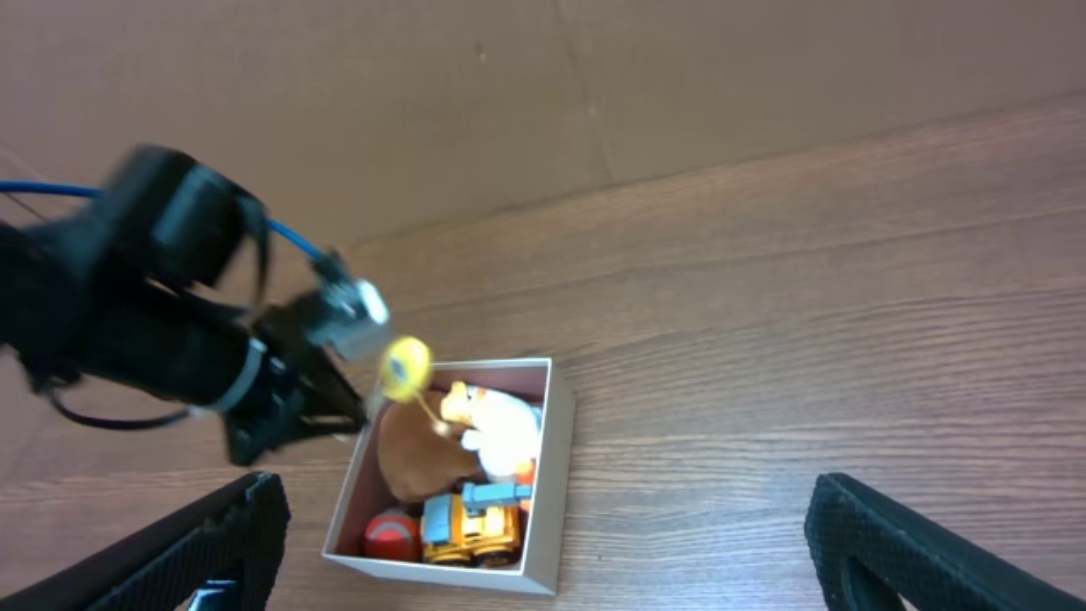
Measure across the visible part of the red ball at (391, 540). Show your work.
True size ≈ 4.3 cm
Edges: (391, 510), (391, 559)
Size in pixels = 559 - 510 = 49 px
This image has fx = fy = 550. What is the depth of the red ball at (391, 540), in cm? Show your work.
Distance = focal length · true size / size in pixels = 550 · 4.3 / 49 = 48.3 cm
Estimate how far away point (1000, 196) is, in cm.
57.2
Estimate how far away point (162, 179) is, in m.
0.286
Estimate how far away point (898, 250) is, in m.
0.574
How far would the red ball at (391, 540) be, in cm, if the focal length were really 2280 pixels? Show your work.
Distance = focal length · true size / size in pixels = 2280 · 4.3 / 49 = 200.1 cm
